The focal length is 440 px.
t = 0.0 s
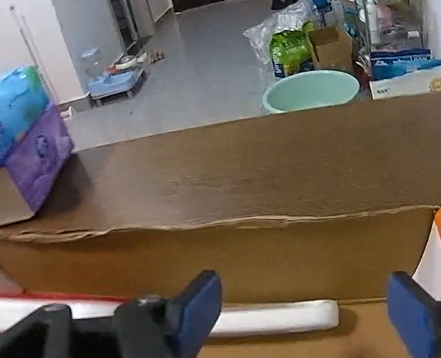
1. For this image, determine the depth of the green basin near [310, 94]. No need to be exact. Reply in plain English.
1.9 metres.
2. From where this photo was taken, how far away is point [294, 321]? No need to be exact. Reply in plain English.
The depth is 0.2 metres.
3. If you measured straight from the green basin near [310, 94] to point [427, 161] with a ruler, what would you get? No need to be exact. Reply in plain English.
It's about 1.6 metres.
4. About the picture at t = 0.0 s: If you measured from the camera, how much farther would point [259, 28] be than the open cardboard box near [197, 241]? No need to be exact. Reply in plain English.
2.3 metres behind.
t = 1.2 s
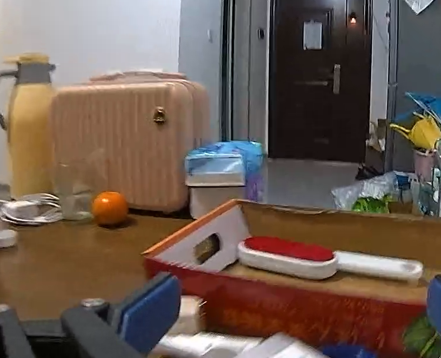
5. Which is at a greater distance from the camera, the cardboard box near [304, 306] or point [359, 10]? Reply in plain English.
point [359, 10]
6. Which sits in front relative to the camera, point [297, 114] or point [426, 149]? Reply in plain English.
Point [426, 149] is closest.
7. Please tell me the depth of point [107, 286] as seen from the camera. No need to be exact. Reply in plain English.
The depth is 0.5 metres.
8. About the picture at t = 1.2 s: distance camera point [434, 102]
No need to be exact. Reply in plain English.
Its depth is about 2.5 metres.
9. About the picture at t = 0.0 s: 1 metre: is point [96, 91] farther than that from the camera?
Yes.
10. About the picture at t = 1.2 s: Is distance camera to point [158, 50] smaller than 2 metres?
No.
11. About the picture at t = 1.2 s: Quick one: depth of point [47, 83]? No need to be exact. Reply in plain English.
It's about 0.9 metres away.
